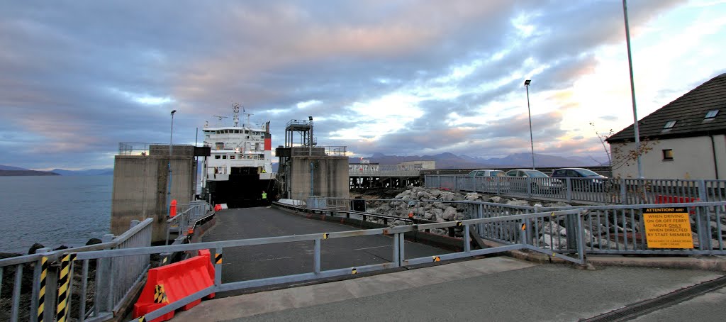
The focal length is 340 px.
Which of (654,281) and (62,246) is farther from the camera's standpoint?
(62,246)

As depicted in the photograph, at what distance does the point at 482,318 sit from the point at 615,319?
1.59 meters

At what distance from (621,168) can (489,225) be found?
19820mm

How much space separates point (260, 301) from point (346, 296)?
3.93ft

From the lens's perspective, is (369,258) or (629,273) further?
(369,258)

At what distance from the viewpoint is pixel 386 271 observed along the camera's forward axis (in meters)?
6.23

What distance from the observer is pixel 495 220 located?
6.49 meters

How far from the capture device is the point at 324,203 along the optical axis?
74.4 ft

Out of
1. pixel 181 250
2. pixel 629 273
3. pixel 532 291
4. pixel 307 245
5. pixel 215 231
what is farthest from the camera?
pixel 215 231

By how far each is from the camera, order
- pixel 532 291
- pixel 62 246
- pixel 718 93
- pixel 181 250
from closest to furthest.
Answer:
pixel 181 250
pixel 532 291
pixel 62 246
pixel 718 93

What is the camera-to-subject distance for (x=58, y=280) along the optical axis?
3.45 metres

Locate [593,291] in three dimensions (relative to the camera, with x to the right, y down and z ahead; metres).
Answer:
(3.41, 1.94, 5.05)

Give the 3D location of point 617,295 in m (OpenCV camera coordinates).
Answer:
(3.67, 1.93, 4.90)

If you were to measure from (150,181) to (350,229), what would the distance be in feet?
73.7

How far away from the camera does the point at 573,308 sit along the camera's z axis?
442 centimetres

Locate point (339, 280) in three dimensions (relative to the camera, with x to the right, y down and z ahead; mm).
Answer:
(-399, 2005, 5715)

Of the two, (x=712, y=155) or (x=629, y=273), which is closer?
(x=629, y=273)

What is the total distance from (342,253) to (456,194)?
1332 centimetres

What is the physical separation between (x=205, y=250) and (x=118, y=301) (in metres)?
1.38

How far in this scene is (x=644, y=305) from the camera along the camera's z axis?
4.52 metres

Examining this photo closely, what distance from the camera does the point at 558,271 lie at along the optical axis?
6.04 metres

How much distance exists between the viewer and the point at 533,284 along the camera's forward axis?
5.38m

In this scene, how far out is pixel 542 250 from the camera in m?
6.62
